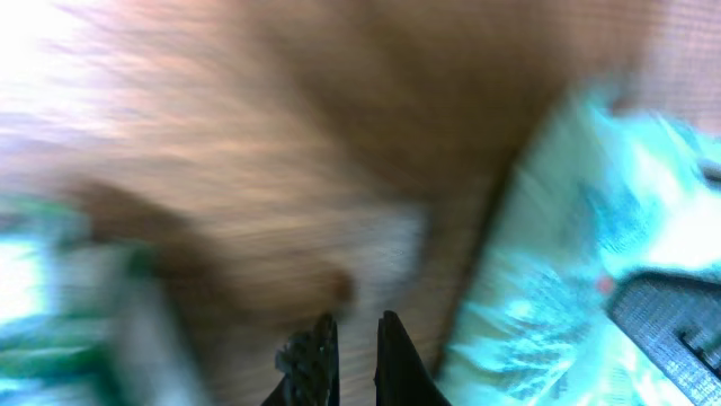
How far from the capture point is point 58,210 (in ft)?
0.204

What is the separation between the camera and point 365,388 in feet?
0.363

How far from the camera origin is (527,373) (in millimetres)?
124

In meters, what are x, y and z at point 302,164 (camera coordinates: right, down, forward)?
(-0.012, -0.008, 0.076)

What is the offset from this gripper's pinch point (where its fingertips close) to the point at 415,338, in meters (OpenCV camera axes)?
(0.017, 0.007, 0.016)

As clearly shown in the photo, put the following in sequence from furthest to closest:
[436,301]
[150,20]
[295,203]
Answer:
1. [436,301]
2. [295,203]
3. [150,20]

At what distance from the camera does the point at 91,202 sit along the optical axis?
0.064 m

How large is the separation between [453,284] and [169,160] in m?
0.081

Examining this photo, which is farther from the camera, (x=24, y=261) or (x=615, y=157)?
(x=615, y=157)

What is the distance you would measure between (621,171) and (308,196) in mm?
99

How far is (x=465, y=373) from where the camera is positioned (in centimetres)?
11.8

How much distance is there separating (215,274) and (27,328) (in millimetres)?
33

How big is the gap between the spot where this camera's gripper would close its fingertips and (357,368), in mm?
17

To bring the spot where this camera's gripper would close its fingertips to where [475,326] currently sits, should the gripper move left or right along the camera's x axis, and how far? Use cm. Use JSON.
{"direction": "right", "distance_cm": 3.7}

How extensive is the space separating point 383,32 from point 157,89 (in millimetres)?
43

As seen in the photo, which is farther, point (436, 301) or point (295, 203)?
point (436, 301)

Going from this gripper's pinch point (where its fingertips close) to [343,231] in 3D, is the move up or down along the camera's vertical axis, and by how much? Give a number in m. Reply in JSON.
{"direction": "up", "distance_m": 0.027}

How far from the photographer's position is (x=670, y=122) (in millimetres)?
118

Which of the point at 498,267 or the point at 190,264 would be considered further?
the point at 498,267

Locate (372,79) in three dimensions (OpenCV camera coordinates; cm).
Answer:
(0.2, -2.6, 7.5)

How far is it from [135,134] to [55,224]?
2.1 centimetres

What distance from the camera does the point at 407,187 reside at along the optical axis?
8.9cm

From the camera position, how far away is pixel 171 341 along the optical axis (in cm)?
7.9

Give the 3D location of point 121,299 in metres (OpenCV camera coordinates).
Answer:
(-0.047, 0.019, 0.071)

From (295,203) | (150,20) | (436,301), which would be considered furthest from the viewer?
(436,301)

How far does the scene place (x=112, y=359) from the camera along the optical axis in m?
0.074
